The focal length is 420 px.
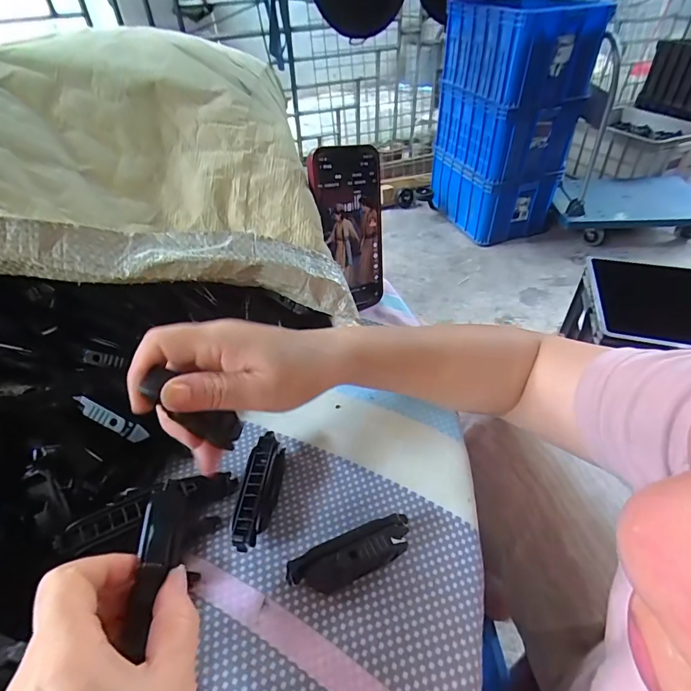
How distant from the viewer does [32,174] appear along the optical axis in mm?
328

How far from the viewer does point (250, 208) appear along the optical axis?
37.3 cm

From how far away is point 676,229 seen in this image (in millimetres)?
2150

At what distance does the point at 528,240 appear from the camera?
2.23m

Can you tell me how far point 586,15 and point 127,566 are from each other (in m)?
2.39

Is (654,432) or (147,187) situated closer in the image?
(654,432)

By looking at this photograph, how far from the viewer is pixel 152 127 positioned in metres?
0.39

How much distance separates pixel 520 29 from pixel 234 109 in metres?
1.80

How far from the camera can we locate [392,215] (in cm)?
260.7

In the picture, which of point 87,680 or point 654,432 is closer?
point 87,680

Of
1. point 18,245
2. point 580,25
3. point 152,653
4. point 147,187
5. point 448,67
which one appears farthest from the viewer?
point 448,67

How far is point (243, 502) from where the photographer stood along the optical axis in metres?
0.28

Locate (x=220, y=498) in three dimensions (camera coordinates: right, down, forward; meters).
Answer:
(-0.089, 0.109, 0.299)

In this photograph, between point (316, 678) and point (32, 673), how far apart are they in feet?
0.45

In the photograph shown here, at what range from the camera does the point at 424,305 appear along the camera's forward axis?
6.034ft

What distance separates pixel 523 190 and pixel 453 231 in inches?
15.79

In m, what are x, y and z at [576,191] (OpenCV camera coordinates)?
(1.286, -0.858, 2.336)

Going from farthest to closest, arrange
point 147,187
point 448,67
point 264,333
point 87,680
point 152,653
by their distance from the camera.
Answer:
point 448,67 > point 147,187 > point 264,333 > point 152,653 > point 87,680

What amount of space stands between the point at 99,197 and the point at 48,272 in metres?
0.10

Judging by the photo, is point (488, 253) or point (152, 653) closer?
point (152, 653)

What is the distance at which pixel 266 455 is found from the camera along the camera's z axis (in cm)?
30.0

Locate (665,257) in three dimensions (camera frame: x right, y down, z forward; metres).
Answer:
(1.697, -0.466, 2.226)

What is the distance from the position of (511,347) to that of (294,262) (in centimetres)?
19.1
